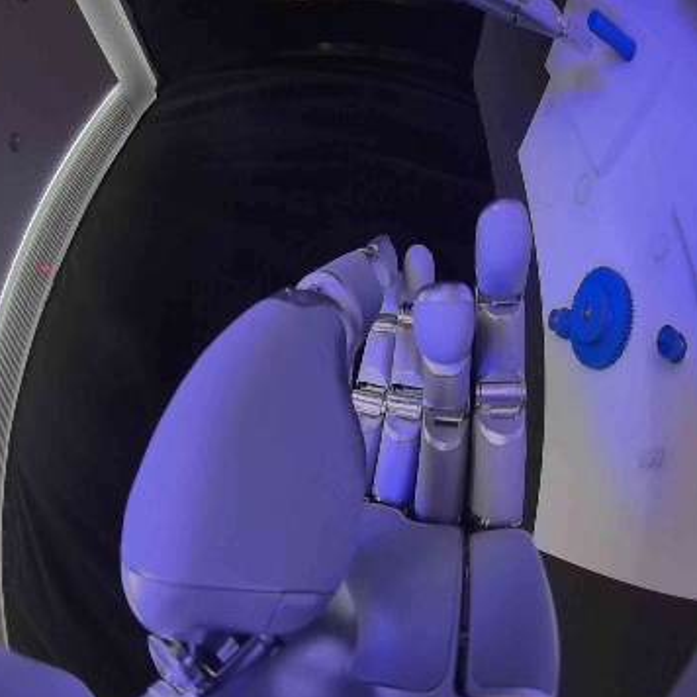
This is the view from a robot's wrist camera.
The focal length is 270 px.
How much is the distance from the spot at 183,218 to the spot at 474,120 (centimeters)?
110.0 centimeters

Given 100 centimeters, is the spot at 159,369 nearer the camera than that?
Yes

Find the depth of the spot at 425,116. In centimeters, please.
81.6 centimeters

